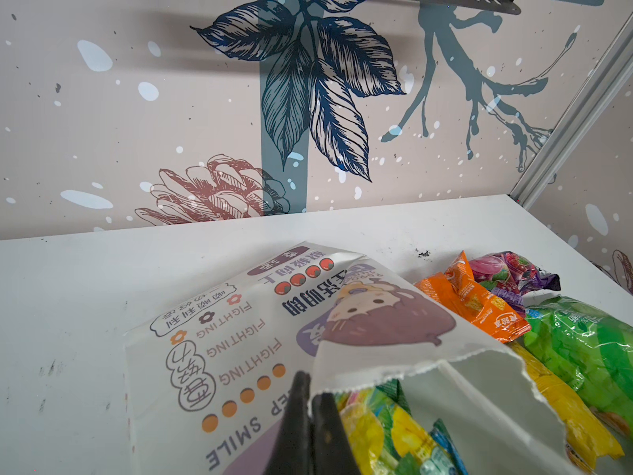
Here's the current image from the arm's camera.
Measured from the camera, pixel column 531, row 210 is 70.0 centimeters away.
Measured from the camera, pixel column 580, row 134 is 58.0 centimeters away.
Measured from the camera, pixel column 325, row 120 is 45.0 centimeters away.
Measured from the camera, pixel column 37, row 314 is 32.6 centimeters away.
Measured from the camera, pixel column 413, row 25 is 39.8 centimeters away.
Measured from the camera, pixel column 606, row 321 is 33.7 centimeters away.
